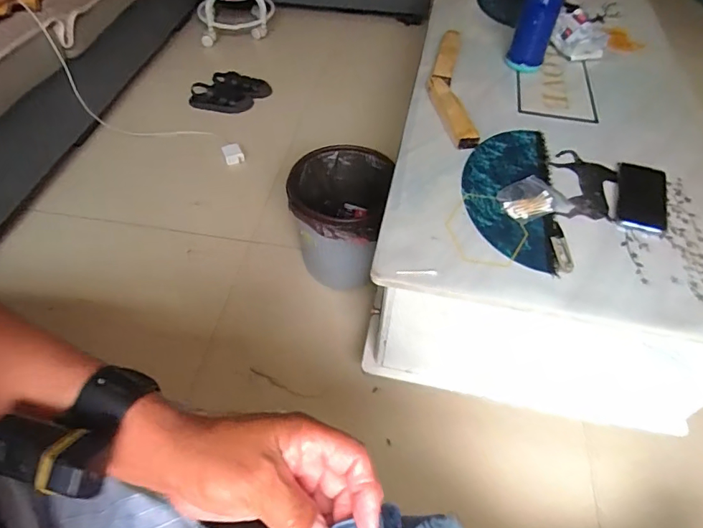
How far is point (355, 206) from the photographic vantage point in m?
1.168

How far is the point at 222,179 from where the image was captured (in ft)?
4.931

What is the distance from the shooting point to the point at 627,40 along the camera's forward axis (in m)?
1.162

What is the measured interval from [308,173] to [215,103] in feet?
2.318

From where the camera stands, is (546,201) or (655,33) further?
(655,33)

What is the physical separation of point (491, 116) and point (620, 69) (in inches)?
16.01

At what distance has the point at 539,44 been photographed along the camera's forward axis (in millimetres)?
1027

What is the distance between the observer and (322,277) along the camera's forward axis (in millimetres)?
1161

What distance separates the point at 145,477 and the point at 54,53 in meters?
1.305

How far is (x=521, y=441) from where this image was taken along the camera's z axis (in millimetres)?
948

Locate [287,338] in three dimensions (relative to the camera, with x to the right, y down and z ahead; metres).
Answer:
(-0.150, 0.175, 1.083)

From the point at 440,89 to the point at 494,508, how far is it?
858 mm

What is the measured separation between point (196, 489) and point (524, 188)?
685 mm

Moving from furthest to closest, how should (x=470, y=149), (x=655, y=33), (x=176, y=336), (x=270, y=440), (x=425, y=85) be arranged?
(x=655, y=33), (x=176, y=336), (x=425, y=85), (x=470, y=149), (x=270, y=440)

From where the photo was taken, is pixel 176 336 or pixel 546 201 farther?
pixel 176 336

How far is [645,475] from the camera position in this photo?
0.882m

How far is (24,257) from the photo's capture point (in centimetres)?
115.5

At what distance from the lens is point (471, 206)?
2.517 ft

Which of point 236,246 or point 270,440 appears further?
point 236,246

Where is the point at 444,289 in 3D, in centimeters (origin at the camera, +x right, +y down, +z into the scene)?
(13.4, 3.7, 66.9)

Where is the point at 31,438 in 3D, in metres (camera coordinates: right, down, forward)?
(-0.185, 0.101, 0.268)

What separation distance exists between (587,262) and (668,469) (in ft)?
1.675

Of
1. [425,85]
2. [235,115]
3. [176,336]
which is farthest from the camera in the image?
[235,115]
